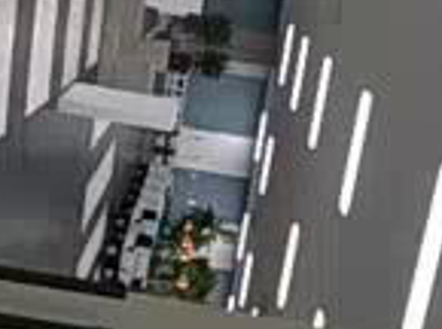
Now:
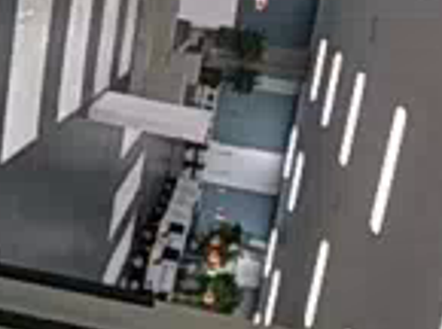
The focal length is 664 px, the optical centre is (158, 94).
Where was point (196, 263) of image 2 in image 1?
[170, 248]
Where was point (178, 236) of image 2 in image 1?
[151, 222]
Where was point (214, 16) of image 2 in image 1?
[181, 3]
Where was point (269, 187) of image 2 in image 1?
[241, 171]
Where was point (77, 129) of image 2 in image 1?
[45, 123]
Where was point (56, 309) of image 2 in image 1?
[29, 304]
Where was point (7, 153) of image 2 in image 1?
out of view
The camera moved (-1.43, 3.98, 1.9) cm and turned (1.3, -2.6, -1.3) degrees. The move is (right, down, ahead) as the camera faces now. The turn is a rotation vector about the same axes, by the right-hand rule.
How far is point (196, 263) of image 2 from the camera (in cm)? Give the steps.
Same point in image 1: (170, 248)
Lens distortion: small
Without the rotation = (170, 248) rotated by (-1.3, 2.6, 1.3) degrees = (197, 265)
Shift in y = 265 - 263 = 2 px, too small to triangulate
Estimated depth ≈ 1085.7 cm
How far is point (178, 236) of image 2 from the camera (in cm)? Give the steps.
Same point in image 1: (151, 222)
Lens distortion: small
Without the rotation = (151, 222) rotated by (-1.3, 2.6, 1.3) degrees = (178, 238)
Shift in y = 238 - 236 = 2 px, too small to triangulate
Estimated depth ≈ 1027.8 cm
